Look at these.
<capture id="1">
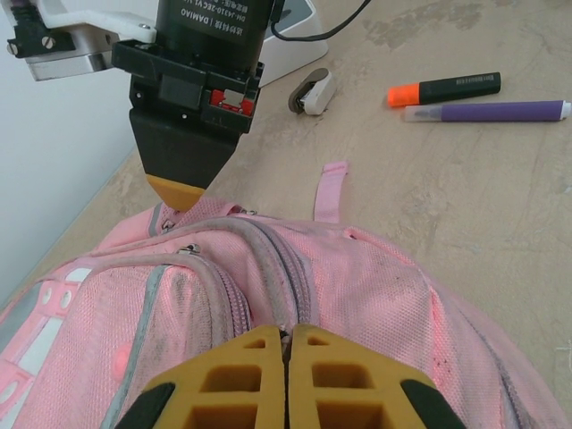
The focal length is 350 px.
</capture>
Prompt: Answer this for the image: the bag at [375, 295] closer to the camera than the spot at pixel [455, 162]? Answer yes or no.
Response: yes

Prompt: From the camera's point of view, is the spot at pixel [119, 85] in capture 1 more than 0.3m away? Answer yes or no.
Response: yes

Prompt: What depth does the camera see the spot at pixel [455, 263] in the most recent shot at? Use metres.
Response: 0.252m

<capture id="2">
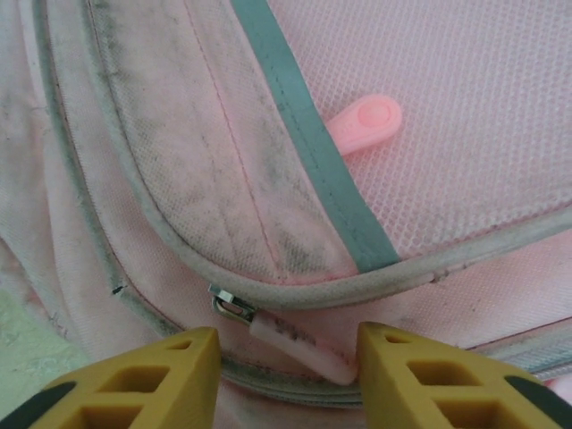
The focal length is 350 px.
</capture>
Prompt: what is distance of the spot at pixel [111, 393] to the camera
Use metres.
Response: 0.061m

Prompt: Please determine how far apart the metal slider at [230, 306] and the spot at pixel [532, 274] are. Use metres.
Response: 0.078m

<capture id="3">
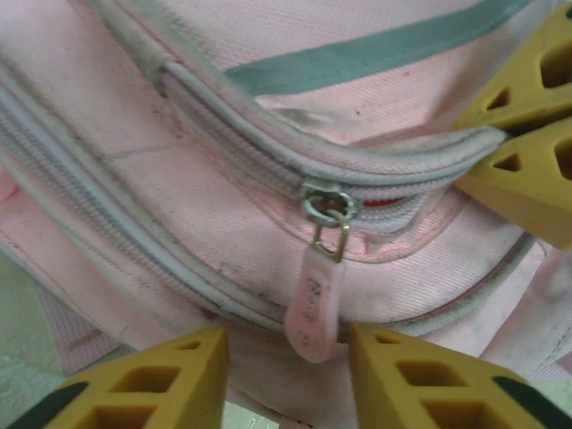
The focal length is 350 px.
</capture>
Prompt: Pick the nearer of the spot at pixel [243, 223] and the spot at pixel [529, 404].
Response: the spot at pixel [529, 404]

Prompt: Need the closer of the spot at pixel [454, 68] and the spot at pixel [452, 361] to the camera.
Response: the spot at pixel [452, 361]

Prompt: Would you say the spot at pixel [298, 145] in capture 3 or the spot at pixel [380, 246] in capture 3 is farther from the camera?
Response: the spot at pixel [380, 246] in capture 3

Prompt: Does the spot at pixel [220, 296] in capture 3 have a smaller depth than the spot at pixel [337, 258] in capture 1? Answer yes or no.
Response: yes

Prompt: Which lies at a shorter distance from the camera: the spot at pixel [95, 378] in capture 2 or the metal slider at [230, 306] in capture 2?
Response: the spot at pixel [95, 378] in capture 2

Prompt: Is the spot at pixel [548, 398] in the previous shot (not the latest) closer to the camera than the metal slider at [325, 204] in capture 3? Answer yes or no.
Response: yes

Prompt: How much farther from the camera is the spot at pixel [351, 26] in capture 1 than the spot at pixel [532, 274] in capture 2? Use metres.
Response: 0.440m

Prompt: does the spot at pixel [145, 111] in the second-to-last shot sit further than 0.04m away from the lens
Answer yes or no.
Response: yes

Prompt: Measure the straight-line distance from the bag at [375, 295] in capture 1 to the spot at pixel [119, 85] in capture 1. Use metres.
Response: 0.654m

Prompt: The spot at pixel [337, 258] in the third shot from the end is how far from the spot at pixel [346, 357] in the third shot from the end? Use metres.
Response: 0.063m

